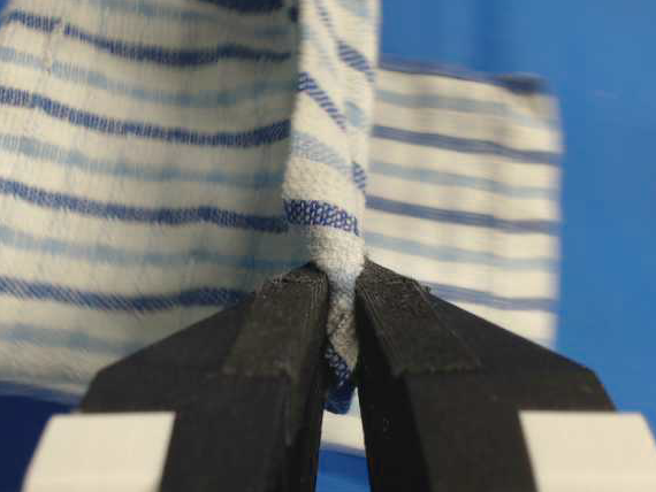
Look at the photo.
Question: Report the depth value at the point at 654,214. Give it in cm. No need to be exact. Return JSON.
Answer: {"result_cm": 26}

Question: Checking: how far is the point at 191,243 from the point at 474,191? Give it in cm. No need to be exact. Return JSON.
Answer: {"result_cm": 10}

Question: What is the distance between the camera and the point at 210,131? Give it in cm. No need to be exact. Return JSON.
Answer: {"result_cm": 23}

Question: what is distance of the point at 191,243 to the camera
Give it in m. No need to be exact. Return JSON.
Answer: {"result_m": 0.21}

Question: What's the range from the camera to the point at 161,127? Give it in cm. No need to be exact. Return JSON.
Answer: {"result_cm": 23}

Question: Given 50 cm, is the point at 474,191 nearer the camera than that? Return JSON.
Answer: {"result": true}

